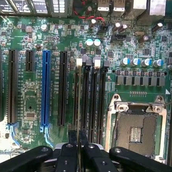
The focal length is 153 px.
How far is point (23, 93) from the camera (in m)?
0.189
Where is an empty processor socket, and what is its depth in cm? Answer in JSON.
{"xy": [136, 133], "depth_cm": 19.3}
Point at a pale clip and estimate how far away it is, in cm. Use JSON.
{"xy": [79, 62], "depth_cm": 17.0}
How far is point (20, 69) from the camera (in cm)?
18.8
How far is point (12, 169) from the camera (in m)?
0.081
